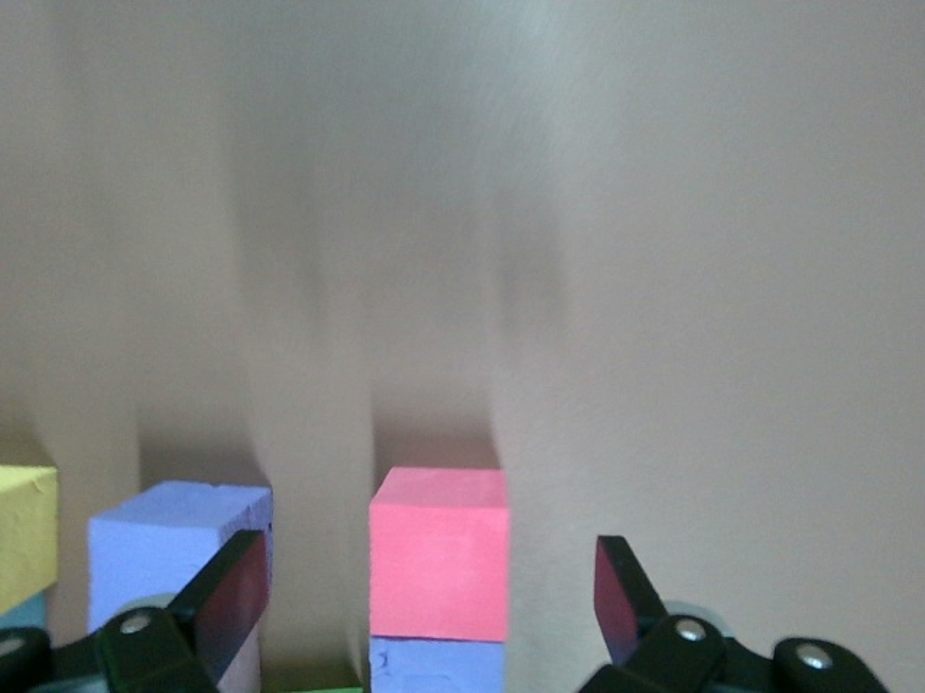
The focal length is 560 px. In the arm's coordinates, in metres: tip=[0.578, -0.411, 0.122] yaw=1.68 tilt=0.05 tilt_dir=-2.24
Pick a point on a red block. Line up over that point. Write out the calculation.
Red block: at (438, 520)
Where the gripper would land: (456, 456)
Gap right in the picture ≈ -0.004 m
Gap up in the picture ≈ -0.012 m
Picture right, in the arm's axes = (cos(yaw), sin(yaw)) = (cos(1.68), sin(1.68)) = (-0.109, 0.994)
Picture up, in the arm's axes = (-sin(yaw), cos(yaw)) = (-0.994, -0.109)
Move = gap right * picture right + gap up * picture up = -0.004 * (-0.109, 0.994) + (-0.012) * (-0.994, -0.109) = (0.012, -0.003) m
Goal = tip + move = (0.578, -0.411) + (0.012, -0.003) = (0.590, -0.414) m
Length of the move = sqrt(0.012^2 + (-0.003)^2) = 0.012 m
Lined up before moving (within 0.02 m)? 0.012 < 0.02, so yes
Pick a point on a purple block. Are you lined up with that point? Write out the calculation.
Purple block: at (152, 542)
Where the gripper would land: (456, 456)
Gap right in the picture ≈ -0.130 m
Gap up in the picture ≈ -0.022 m
Picture right, in the arm's axes = (cos(yaw), sin(yaw)) = (cos(1.68), sin(1.68)) = (-0.109, 0.994)
Picture up, in the arm's axes = (-sin(yaw), cos(yaw)) = (-0.994, -0.109)
Move = gap right * picture right + gap up * picture up = -0.130 * (-0.109, 0.994) + (-0.022) * (-0.994, -0.109) = (0.036, -0.127) m
Goal = tip + move = (0.578, -0.411) + (0.036, -0.127) = (0.614, -0.538) m
Length of the move = sqrt(0.036^2 + (-0.127)^2) = 0.132 m
Lined up (within 0.02 m)? 0.132 >= 0.02, so no
